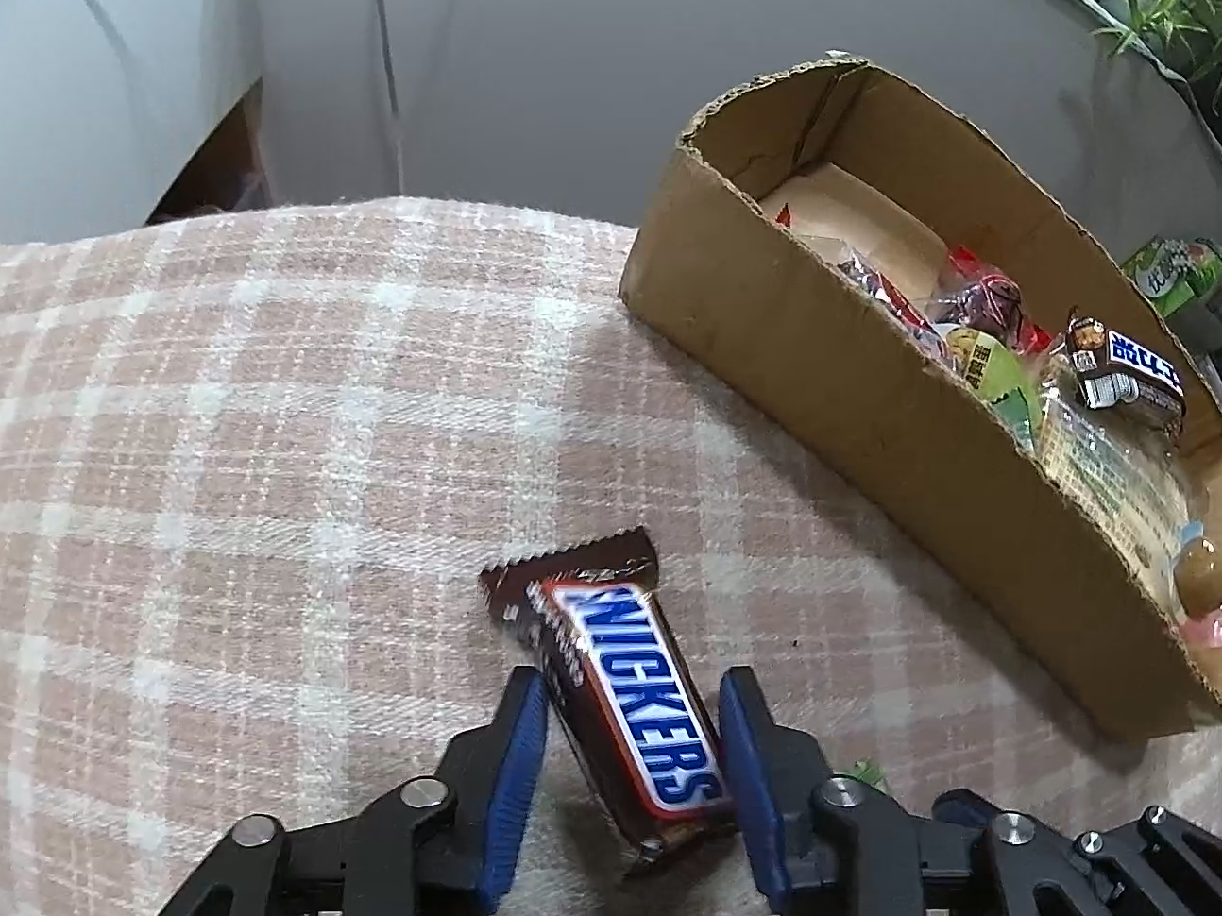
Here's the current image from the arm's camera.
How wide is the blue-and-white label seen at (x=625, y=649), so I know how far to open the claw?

15 mm.

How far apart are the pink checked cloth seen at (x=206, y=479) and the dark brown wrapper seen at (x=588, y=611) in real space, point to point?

106 mm.

